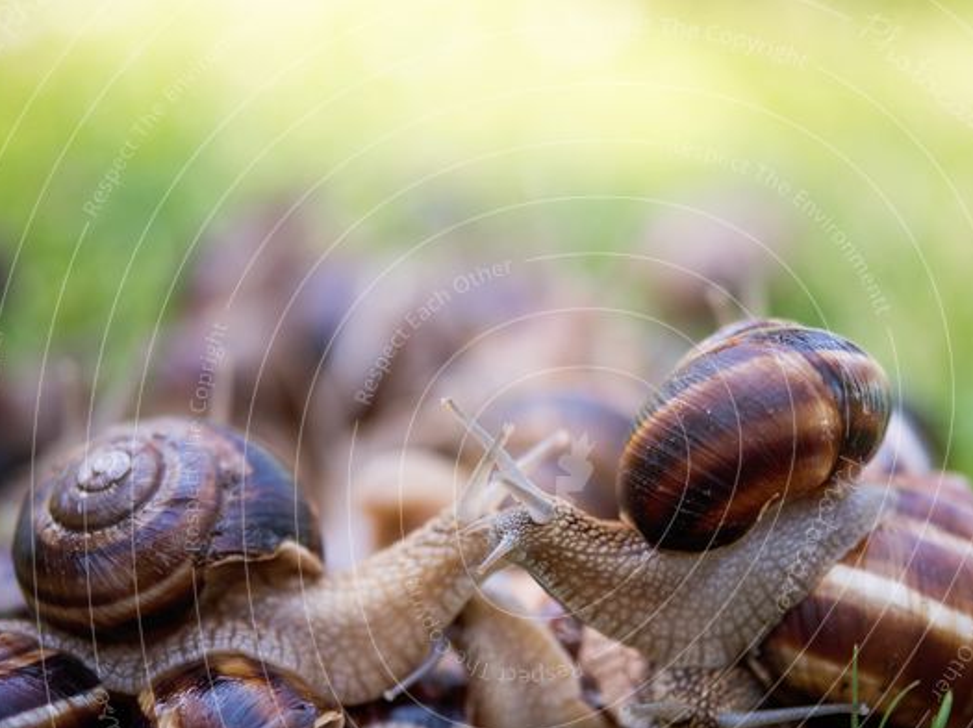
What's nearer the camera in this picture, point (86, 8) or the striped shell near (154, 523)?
The striped shell near (154, 523) is closer.
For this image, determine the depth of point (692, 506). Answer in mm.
Maybe 240 mm.
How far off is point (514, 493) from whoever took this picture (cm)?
Maybe 25 cm.
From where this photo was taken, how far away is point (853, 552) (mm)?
That's 246 mm.
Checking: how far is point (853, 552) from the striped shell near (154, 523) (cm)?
Estimated: 9 cm.
